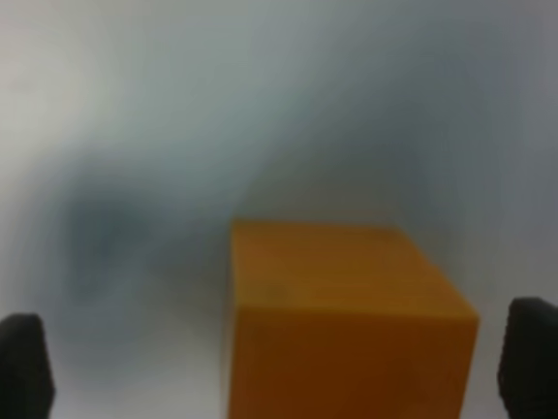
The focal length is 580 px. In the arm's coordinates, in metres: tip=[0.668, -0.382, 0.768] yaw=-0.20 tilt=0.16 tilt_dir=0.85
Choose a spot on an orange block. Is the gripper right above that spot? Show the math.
Orange block: pixel (345, 322)
Spot straight below the gripper: (268, 339)
Offset right in the image ≈ 0.009 m
Offset up in the image ≈ 0.017 m
Image right, in the arm's axes = (cos(yaw), sin(yaw)) = (cos(-0.20), sin(-0.20)) = (0.980, -0.199)
Image up, in the arm's axes = (-sin(yaw), cos(yaw)) = (0.199, 0.980)
Move = offset right * image right + offset up * image up = 0.009 * (0.980, -0.199) + 0.017 * (0.199, 0.980) = (0.012, 0.015) m
Target = tip + move = (0.668, -0.382) + (0.012, 0.015) = (0.680, -0.367) m
Distance to move = sqrt(0.012^2 + 0.015^2) = 0.019 m
Lined up (within 0.02 m)? 0.019 < 0.02, so yes
